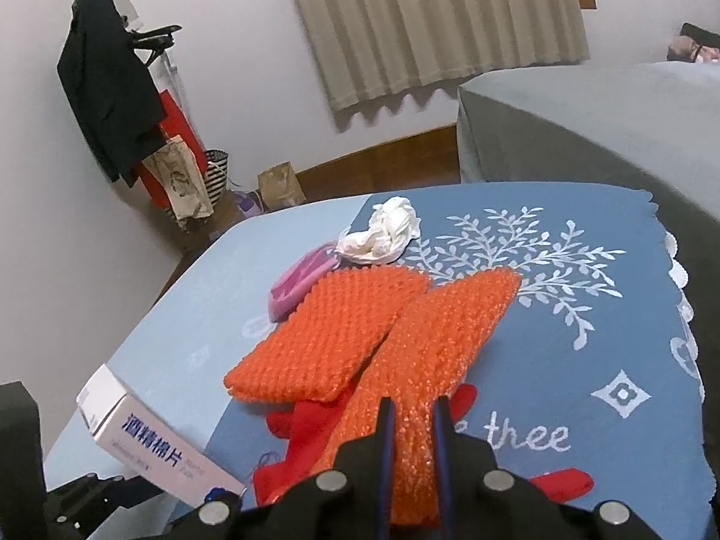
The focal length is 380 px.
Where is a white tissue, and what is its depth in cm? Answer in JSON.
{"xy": [393, 226], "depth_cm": 32.5}
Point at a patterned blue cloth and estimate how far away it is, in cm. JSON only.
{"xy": [588, 379], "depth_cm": 19.9}
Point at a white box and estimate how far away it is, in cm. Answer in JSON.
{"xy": [123, 426], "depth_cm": 12.9}
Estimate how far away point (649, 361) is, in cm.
19.4
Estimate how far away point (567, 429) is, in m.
0.181
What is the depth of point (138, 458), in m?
0.136
